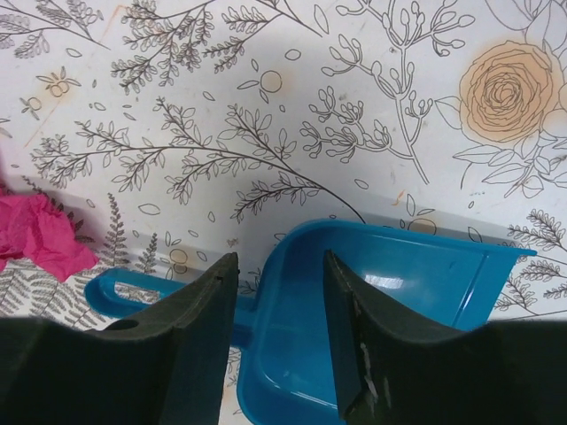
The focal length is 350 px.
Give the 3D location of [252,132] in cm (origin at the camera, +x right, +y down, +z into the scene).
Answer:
(-1.4, -3.7, 15.3)

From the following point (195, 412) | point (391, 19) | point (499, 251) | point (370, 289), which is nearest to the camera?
point (195, 412)

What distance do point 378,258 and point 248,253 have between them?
0.06 metres

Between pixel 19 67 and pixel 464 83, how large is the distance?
191 mm

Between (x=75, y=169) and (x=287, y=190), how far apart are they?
101mm

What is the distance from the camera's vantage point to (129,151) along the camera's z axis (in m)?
0.16

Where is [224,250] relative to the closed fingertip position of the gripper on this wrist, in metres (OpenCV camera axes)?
(-0.027, -0.003, 0.021)

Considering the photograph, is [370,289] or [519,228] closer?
[370,289]

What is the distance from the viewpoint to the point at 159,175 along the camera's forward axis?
16.2cm

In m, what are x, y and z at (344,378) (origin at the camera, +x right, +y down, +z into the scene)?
(0.017, 0.044, 0.095)

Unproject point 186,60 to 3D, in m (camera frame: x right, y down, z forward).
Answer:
(-0.041, -0.066, 0.146)

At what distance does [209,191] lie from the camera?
0.531ft

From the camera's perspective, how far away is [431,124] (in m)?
0.15

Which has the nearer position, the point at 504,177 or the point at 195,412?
the point at 195,412

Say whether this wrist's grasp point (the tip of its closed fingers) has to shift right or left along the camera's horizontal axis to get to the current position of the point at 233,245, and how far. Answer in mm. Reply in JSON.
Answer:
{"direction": "left", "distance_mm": 23}

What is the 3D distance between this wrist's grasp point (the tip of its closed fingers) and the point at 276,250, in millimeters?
8

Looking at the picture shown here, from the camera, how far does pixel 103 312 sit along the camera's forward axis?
0.15 meters

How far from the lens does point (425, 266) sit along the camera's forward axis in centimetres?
16.2

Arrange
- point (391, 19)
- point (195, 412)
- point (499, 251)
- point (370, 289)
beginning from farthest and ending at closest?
point (499, 251), point (391, 19), point (370, 289), point (195, 412)

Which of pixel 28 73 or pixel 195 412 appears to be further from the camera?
pixel 28 73

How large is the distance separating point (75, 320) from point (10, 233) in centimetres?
6.2

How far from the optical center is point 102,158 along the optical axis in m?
0.16

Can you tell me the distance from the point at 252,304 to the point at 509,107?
14.2cm

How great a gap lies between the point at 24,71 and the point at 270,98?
11.0cm

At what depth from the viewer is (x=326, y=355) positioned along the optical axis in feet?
0.59

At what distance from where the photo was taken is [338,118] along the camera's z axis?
0.15 meters

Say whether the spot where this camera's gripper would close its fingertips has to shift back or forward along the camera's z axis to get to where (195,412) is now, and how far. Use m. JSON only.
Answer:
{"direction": "back", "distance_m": 0.071}
